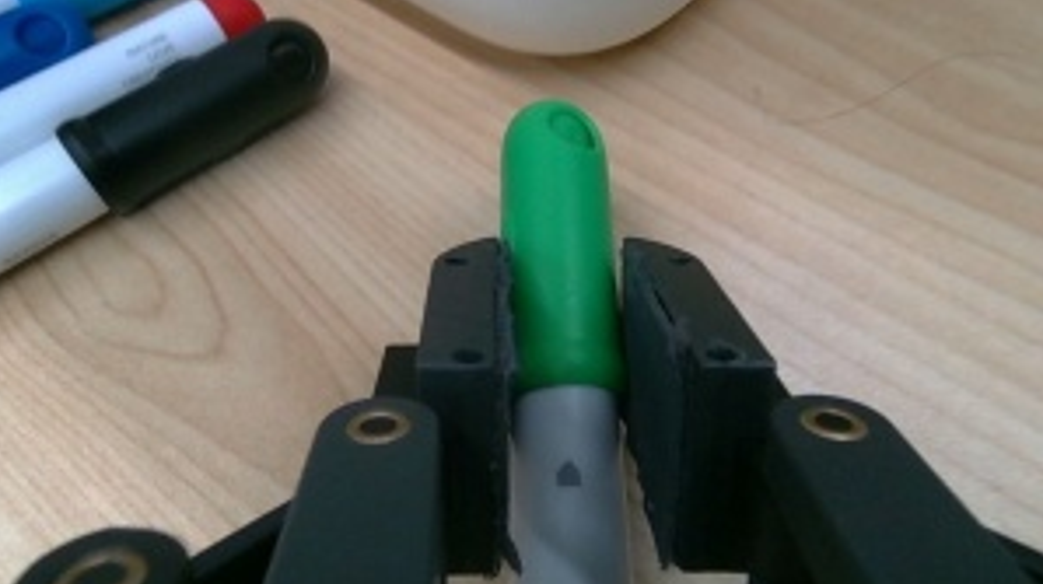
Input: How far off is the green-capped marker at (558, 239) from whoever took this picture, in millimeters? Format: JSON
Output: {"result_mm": 98}
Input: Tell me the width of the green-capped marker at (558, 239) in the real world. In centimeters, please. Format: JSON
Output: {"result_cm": 1.4}
